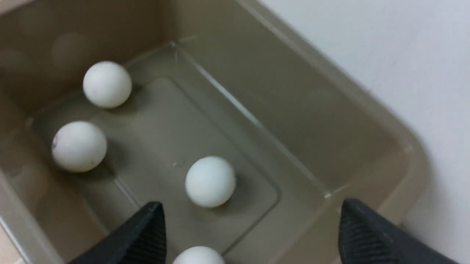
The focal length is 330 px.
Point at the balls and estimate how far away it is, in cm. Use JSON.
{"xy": [210, 181], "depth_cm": 26.4}
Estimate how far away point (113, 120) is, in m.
0.316
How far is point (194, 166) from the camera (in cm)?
27.4
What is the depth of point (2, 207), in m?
0.178
